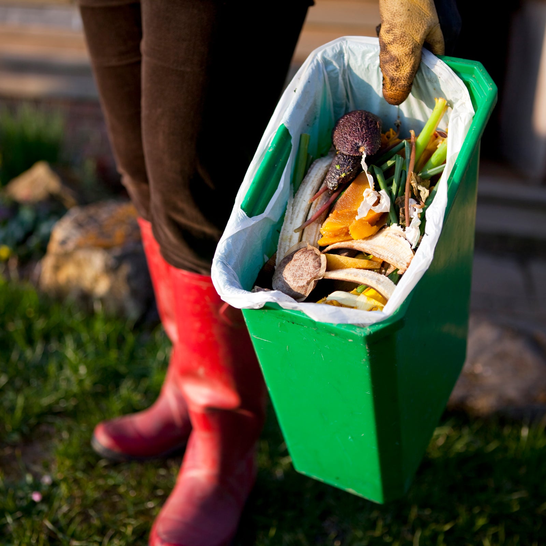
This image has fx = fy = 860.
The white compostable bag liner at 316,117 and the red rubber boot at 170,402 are 61 centimetres apart.
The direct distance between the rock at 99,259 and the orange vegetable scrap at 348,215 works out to 93 centimetres.
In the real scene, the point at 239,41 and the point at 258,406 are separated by 53 centimetres, point to point.
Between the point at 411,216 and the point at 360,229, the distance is 6 centimetres.
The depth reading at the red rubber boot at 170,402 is 147 centimetres.
